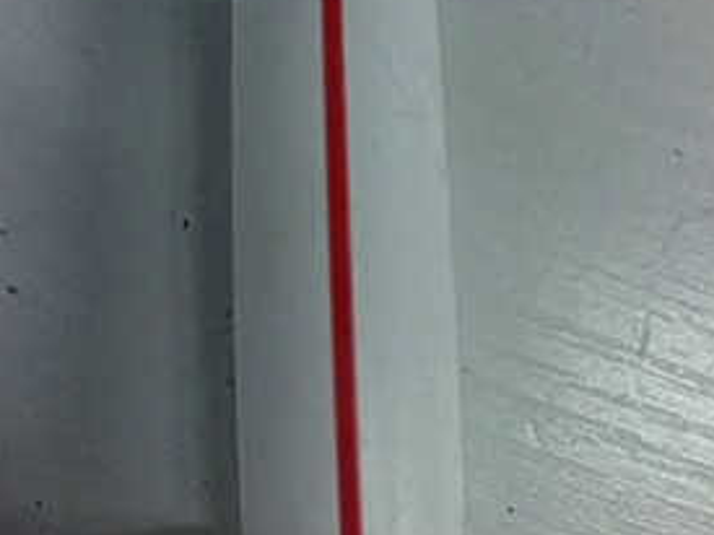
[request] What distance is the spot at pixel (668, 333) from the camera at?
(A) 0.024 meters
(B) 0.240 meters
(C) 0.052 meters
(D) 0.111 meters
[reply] (D)
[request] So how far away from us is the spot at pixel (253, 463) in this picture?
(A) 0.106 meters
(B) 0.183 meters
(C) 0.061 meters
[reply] (A)
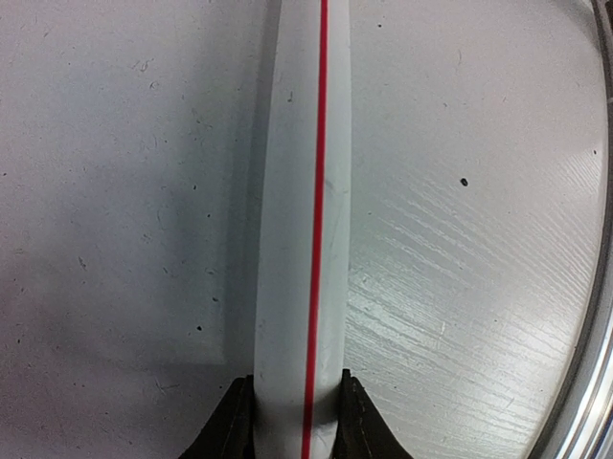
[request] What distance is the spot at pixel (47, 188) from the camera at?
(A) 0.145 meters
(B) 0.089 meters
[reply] (B)
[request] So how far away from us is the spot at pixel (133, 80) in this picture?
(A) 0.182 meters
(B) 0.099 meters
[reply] (B)
